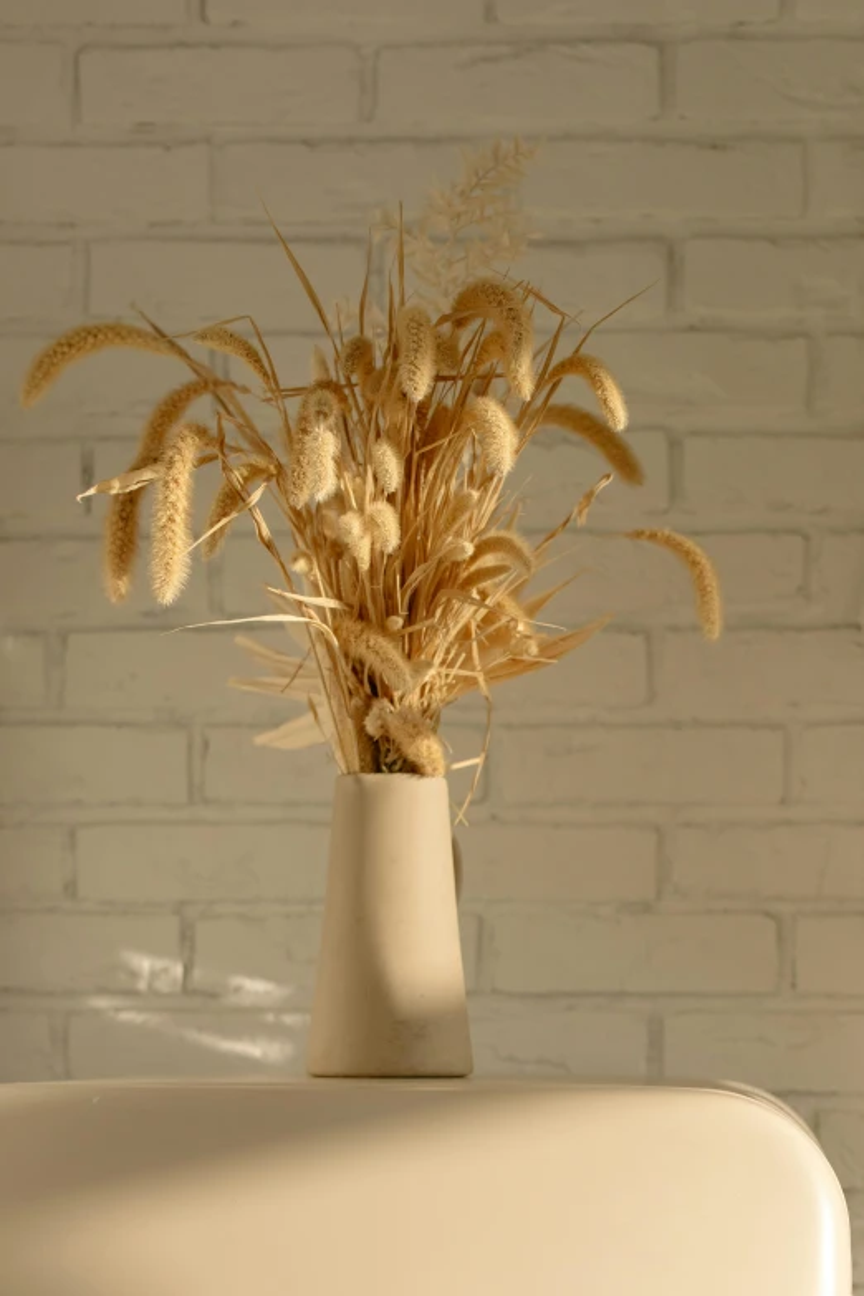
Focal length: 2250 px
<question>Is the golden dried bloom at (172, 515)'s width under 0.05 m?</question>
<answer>yes</answer>
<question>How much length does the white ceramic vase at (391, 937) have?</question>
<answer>about 0.20 m</answer>
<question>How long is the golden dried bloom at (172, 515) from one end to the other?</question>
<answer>about 0.11 m</answer>
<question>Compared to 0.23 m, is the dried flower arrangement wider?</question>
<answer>yes</answer>
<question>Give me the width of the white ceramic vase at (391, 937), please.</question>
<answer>about 0.09 m</answer>
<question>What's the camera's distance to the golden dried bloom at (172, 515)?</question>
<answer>about 1.39 m</answer>
